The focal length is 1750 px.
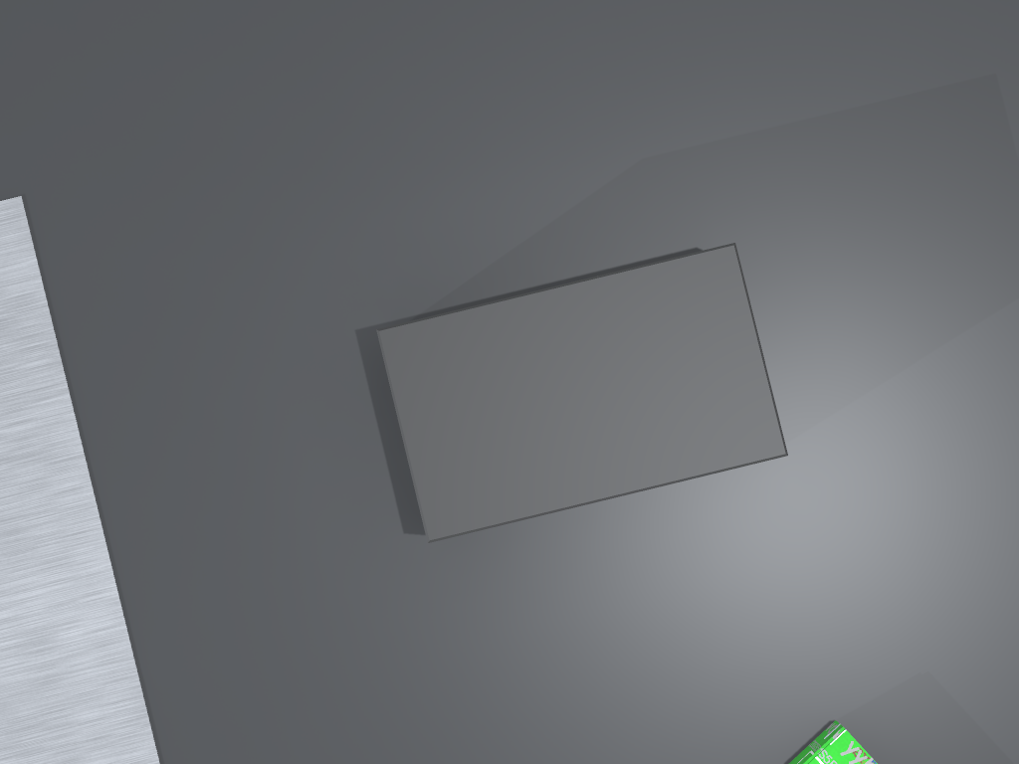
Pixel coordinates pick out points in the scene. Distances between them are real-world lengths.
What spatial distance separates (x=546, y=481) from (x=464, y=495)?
27 mm

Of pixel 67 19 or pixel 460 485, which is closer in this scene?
pixel 460 485

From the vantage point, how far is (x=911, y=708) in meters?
0.60

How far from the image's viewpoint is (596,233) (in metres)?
0.61

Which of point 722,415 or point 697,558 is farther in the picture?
point 697,558

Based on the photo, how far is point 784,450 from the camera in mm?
559

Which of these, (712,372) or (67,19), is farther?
(67,19)

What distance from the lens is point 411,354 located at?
0.56m

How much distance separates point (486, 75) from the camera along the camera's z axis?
0.61 metres

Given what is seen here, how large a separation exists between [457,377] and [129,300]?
126mm

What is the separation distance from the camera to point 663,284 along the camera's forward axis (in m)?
0.56

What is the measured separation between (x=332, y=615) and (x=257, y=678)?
0.111 ft

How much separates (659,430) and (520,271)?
0.08 m

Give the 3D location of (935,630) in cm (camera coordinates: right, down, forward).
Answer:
(14.7, 8.5, 60.1)

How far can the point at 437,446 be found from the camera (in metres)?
0.56

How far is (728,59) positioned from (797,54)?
0.079ft

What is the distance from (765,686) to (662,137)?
193 mm

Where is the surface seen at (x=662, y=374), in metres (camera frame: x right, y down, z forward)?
(0.049, -0.002, 0.560)

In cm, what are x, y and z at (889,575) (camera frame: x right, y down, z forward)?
(13.1, 6.7, 60.2)

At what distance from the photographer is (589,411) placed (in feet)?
1.83

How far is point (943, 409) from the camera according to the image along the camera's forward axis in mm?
604
